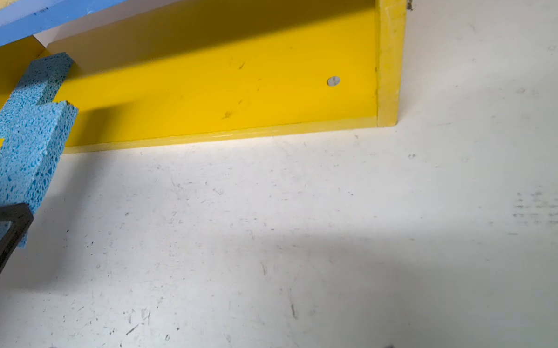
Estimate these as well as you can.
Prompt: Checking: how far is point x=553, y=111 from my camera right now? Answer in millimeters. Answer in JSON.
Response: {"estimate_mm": 224}

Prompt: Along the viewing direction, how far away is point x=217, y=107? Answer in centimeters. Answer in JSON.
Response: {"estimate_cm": 28.3}

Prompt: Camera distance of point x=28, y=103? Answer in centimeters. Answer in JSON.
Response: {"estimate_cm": 35.5}

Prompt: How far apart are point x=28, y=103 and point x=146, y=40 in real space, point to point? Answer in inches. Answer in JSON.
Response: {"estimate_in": 6.8}

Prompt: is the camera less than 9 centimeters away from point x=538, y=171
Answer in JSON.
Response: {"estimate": false}

